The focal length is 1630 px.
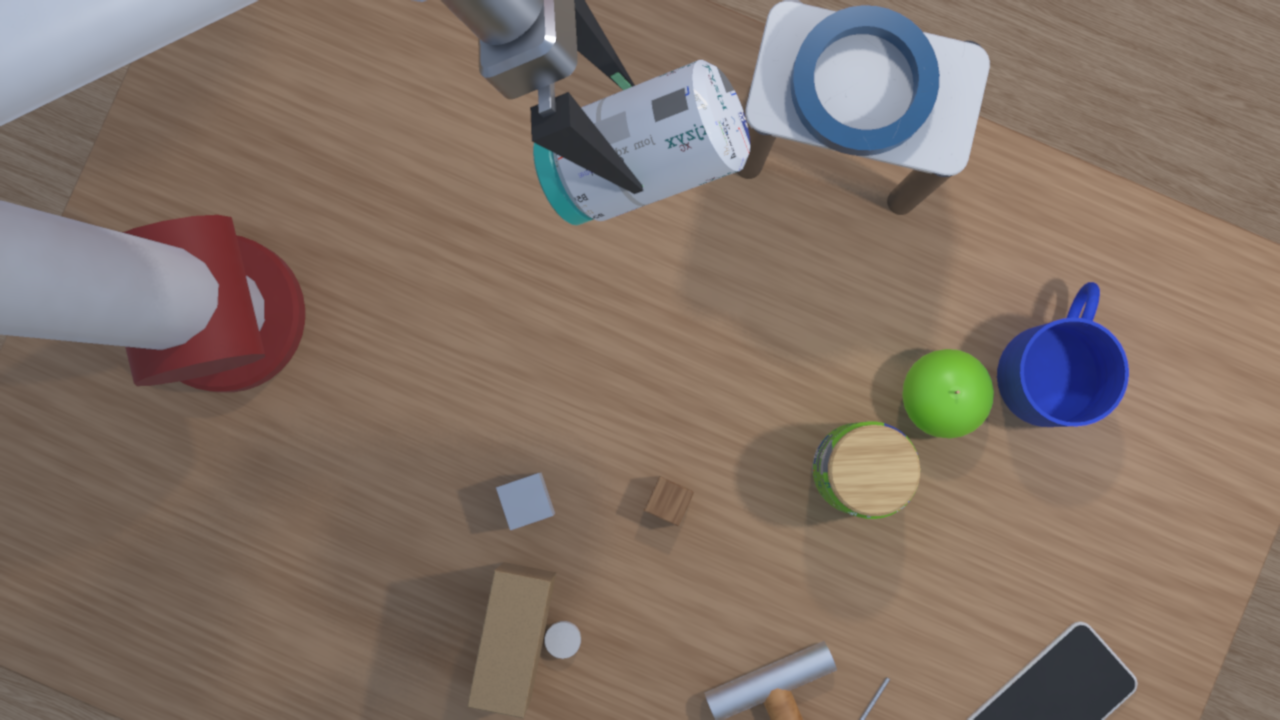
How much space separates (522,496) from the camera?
1352mm

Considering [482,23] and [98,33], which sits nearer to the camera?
[98,33]

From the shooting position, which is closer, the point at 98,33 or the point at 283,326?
the point at 98,33

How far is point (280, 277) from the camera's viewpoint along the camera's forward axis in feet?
4.474

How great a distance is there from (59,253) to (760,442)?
0.637 meters

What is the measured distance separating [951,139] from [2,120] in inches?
27.74

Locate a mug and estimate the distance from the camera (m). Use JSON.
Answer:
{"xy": [1064, 368], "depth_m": 1.391}

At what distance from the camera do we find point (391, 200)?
140.2 centimetres

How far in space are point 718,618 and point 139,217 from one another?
1.984 feet

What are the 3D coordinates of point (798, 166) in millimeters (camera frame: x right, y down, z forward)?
(137, -167, 1404)

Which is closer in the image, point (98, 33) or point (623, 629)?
point (98, 33)

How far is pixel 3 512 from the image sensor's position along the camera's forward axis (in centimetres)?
138.9

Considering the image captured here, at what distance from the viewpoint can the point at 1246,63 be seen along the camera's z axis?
2.187 m

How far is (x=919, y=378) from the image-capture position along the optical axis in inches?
52.69

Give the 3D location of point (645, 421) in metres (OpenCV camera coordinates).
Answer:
(0.005, 0.053, 1.393)

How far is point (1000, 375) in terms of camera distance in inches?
54.35

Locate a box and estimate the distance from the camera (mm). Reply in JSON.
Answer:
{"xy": [511, 639], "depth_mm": 1292}

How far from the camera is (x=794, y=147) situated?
1405 millimetres

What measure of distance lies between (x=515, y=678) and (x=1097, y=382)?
55.0 centimetres
